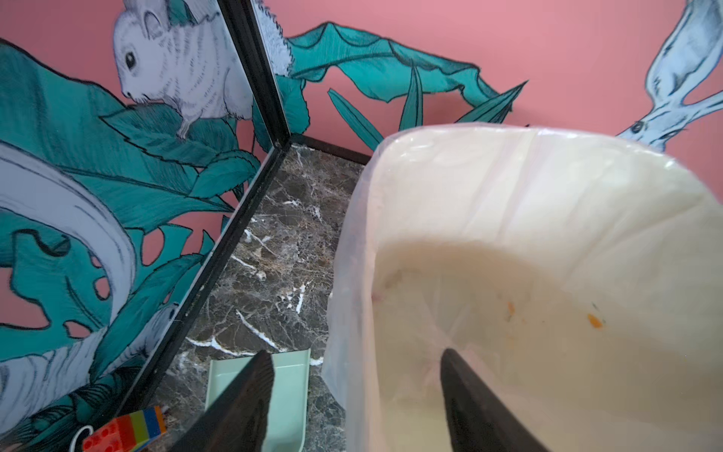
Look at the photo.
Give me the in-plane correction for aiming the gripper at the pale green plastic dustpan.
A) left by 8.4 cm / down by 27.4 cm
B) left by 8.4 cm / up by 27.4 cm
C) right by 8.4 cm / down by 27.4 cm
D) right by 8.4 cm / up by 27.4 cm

A

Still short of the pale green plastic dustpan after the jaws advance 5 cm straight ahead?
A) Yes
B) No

A

